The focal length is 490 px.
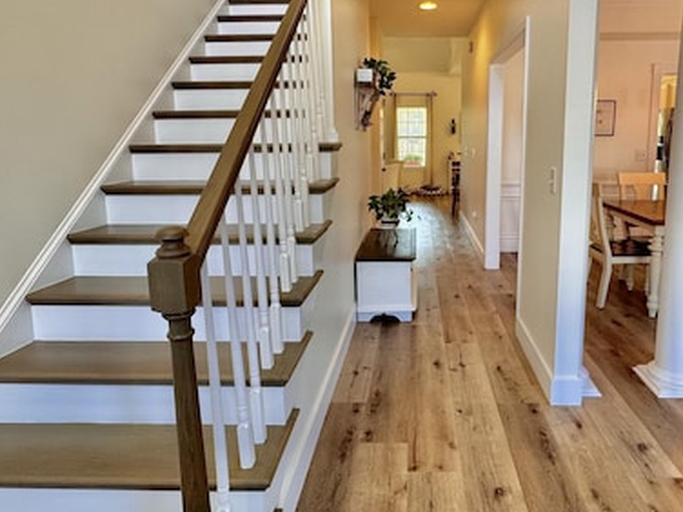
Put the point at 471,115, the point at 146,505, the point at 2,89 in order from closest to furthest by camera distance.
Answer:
1. the point at 146,505
2. the point at 2,89
3. the point at 471,115

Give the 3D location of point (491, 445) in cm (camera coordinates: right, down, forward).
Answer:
(67, 81, 212)

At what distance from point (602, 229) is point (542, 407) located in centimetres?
188

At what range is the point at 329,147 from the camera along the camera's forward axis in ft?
8.49

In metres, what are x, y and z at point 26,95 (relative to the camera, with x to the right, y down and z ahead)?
(-1.13, -0.60, 1.92)

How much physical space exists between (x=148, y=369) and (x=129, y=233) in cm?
69

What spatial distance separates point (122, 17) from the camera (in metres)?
2.41

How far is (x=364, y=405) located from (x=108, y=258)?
52.5 inches

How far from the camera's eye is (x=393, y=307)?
3497 mm

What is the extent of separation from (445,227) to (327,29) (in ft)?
16.0

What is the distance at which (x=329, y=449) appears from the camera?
2.19m

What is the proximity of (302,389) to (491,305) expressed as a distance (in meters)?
2.21

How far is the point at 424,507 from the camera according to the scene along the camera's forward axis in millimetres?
1821

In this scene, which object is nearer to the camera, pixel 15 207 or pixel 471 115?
pixel 15 207

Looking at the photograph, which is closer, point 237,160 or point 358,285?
point 237,160

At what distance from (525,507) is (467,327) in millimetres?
1662

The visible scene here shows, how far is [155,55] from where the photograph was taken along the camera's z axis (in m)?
2.71

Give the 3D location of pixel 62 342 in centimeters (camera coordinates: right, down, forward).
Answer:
(-99, 30, 200)

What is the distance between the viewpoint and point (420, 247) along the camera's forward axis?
19.3ft

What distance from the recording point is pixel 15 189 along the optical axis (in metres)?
1.92

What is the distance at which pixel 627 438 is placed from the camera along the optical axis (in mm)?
2079

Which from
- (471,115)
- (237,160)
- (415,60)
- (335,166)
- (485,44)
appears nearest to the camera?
(237,160)

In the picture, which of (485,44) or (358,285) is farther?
(485,44)
